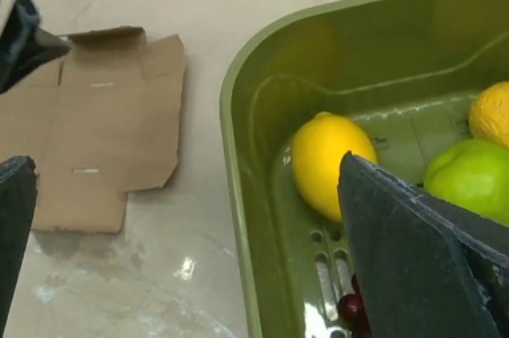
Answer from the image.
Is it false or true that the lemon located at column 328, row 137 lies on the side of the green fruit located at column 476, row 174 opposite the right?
True
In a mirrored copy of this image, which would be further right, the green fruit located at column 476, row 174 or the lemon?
The lemon
